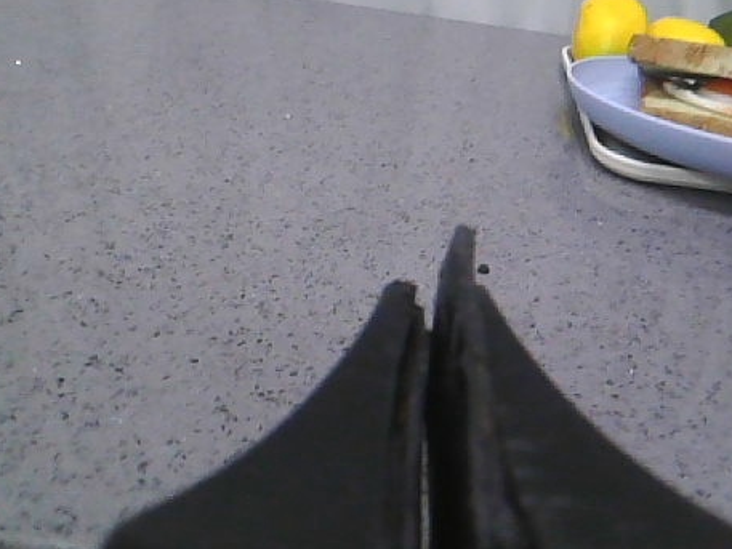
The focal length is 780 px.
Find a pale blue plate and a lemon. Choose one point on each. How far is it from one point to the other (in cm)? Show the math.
Pale blue plate: at (619, 76), depth ≈ 59.3 cm
Lemon: at (611, 16), depth ≈ 63.8 cm
Offset in the image plane ≈ 5.3 cm
Depth offset = 63.8 - 59.3 = 4.5 cm
Straight-line distance = sqrt(offset in the image plane^2 + depth offset^2) = sqrt(5.3^2 + 4.5^2) = 7.0 cm
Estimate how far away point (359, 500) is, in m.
0.06
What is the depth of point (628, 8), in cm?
64.4
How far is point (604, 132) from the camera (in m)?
0.52
